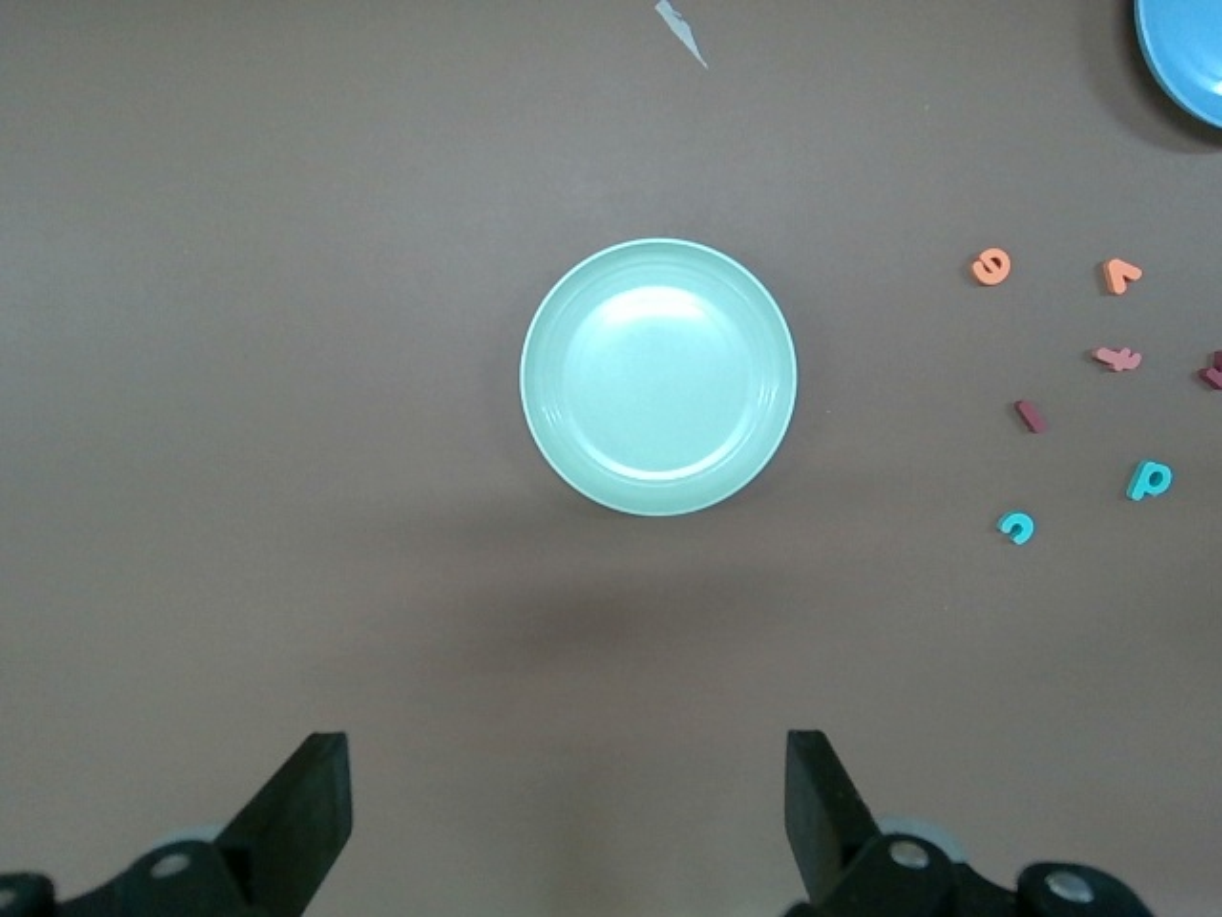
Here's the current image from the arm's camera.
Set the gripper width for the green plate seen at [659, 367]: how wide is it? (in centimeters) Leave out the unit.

19.6

